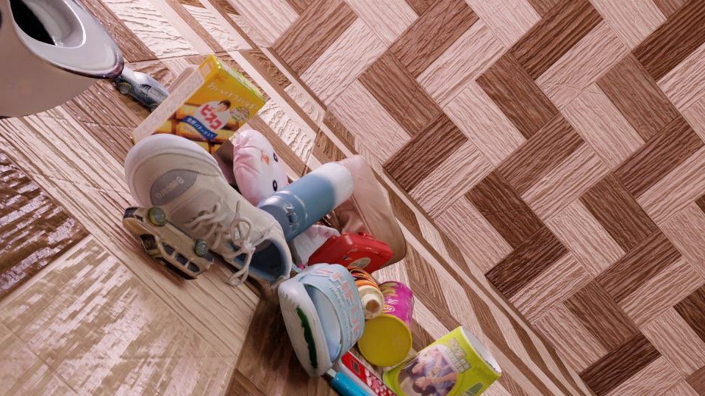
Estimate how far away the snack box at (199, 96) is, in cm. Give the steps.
Edge pixels: (212, 54), (139, 140)
Physical span across the view ≈ 13.3 cm
Span in pixels = √((212 − 139)² + (140 − 54)²) = 113 px
Focal length ≈ 670 px
Depth = focal length × physical span ÷ span in pixels = 670 × 13.3 ÷ 113 = 78.9 cm
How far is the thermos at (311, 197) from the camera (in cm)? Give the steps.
Edge pixels: (276, 220), (347, 169)
Physical span across the view ≈ 11.6 cm
Span in pixels = √((347 − 276)² + (220 − 169)²) = 87 px
Depth = focal length × physical span ÷ span in pixels = 670 × 11.6 ÷ 87 = 89.3 cm
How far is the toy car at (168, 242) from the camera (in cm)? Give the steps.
Edge pixels: (126, 209), (208, 270)
Physical span across the view ≈ 9.2 cm
Span in pixels = √((208 − 126)² + (270 − 209)²) = 102 px
Depth = focal length × physical span ÷ span in pixels = 670 × 9.2 ÷ 102 = 60.4 cm
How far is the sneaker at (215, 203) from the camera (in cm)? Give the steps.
Edge pixels: (133, 145), (289, 276)
Physical span across the view ≈ 20.7 cm
Span in pixels = √((289 − 133)² + (276 − 145)²) = 204 px
Depth = focal length × physical span ÷ span in pixels = 670 × 20.7 ÷ 204 = 68.0 cm
